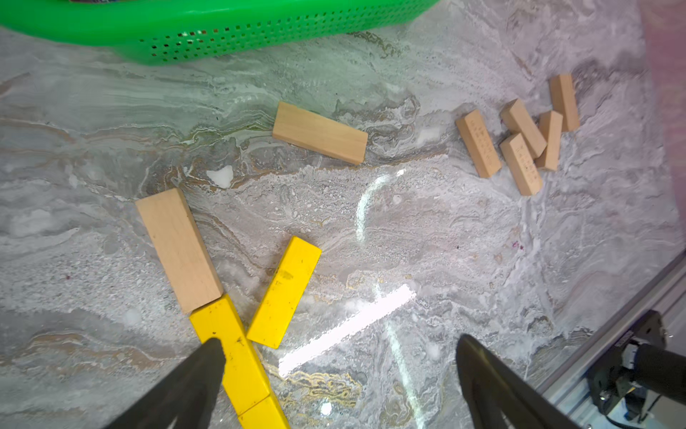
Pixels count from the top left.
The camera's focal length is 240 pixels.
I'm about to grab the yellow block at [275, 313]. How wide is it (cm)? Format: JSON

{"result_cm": 2.9}

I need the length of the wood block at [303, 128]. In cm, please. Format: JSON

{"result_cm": 8.8}

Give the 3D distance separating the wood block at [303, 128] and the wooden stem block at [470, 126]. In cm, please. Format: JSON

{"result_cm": 19.8}

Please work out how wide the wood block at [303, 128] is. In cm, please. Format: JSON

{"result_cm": 3.1}

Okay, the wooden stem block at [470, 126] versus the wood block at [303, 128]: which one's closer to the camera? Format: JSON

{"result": "wood block"}

